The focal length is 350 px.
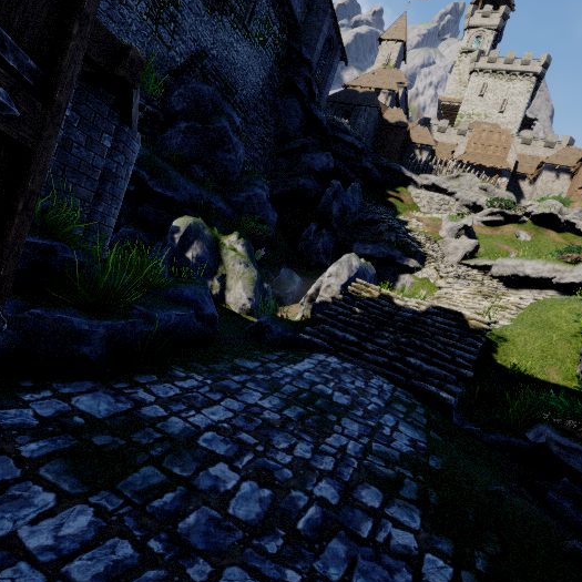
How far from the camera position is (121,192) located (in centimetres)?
704

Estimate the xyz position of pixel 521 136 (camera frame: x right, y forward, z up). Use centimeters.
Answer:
(3387, 5306, 2246)

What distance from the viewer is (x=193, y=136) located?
55.1 feet

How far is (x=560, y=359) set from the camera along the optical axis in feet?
30.6

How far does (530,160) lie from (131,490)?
52.6m

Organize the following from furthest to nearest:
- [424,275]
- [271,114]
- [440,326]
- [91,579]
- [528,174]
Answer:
[528,174]
[271,114]
[424,275]
[440,326]
[91,579]

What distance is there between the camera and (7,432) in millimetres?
2516

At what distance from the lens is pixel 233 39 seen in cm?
2187

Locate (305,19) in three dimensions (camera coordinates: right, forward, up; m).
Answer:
(1.06, 27.18, 19.71)

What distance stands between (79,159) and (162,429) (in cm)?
450

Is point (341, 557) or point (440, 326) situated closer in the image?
point (341, 557)

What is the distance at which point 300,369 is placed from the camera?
614 centimetres

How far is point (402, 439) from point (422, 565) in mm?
2067

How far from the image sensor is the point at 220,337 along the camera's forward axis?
726 cm

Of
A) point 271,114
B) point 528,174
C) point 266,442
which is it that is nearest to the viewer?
point 266,442

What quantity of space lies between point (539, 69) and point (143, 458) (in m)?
77.8

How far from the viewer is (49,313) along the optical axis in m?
3.51

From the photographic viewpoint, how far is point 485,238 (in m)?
24.1

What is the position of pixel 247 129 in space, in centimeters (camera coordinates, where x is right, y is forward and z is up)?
(-292, 2483, 1088)

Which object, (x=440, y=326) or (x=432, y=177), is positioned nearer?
(x=440, y=326)

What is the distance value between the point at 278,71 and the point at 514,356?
2555cm

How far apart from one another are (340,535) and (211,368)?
10.0ft

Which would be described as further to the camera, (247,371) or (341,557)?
(247,371)
